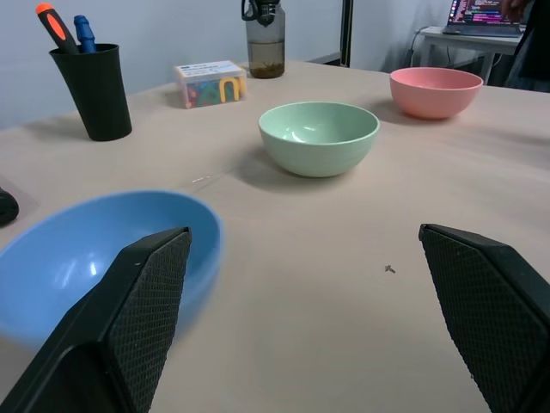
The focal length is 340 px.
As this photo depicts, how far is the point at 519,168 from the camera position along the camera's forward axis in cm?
38.9

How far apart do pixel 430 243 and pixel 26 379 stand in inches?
3.78

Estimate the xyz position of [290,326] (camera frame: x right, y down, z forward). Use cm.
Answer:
(1.0, 7.8, 22.5)

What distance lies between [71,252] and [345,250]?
8.43 inches

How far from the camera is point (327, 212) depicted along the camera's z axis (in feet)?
1.088

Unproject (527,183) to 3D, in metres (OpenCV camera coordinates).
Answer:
(0.269, -0.028, 0.362)

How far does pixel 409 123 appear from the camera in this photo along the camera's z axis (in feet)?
1.689

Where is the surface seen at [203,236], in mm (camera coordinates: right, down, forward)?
(-53, 20, 247)

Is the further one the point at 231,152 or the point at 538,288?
the point at 231,152

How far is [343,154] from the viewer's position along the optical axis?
343 mm

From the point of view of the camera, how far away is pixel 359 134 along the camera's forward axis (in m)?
0.401

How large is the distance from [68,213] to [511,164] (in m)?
0.462

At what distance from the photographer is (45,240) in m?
0.239

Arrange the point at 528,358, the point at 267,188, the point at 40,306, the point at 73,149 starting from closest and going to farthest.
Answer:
1. the point at 528,358
2. the point at 40,306
3. the point at 267,188
4. the point at 73,149

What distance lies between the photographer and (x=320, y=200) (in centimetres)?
35.1

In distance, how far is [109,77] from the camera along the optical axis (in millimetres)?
467

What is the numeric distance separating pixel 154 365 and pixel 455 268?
0.244 ft

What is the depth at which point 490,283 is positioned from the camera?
0.071 metres

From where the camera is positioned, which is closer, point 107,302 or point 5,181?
point 107,302

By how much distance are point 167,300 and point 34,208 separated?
0.370 m

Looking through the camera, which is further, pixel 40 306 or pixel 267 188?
pixel 267 188

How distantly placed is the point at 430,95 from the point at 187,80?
0.399 metres

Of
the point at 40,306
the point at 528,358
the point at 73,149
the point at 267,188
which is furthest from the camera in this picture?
the point at 73,149
